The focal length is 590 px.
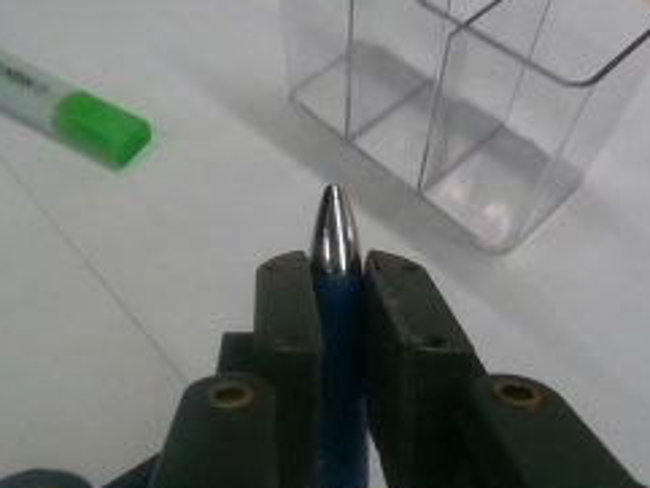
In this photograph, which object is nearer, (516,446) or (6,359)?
(516,446)

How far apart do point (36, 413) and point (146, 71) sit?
176mm

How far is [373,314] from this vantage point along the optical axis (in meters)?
0.092

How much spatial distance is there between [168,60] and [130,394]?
17.5 centimetres

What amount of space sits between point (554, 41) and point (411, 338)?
0.607ft

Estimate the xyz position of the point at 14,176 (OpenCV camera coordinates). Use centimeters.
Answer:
(-14.1, -3.1, 25.7)

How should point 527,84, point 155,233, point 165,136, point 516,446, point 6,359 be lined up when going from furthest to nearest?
point 165,136 > point 155,233 > point 6,359 > point 527,84 > point 516,446

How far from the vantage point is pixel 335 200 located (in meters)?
0.114

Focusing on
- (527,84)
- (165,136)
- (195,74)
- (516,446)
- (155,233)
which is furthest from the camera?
(195,74)

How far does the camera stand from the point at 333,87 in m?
0.245

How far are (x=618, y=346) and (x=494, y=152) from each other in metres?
0.084

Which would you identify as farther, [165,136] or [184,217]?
[165,136]

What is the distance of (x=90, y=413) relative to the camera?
0.199 meters

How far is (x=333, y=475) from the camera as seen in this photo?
0.323ft

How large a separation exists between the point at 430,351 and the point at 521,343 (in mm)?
152

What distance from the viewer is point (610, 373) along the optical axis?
20.8 cm

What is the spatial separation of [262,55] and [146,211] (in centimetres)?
10.7

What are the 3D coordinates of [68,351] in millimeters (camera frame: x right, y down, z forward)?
(-96, 40, 211)

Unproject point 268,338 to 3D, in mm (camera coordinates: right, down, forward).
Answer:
(-8, 13, 77)

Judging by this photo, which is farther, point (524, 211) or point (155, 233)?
point (155, 233)

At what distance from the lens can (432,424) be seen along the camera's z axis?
7.4 centimetres

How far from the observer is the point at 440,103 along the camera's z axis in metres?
0.200

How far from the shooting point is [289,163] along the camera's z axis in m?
0.260
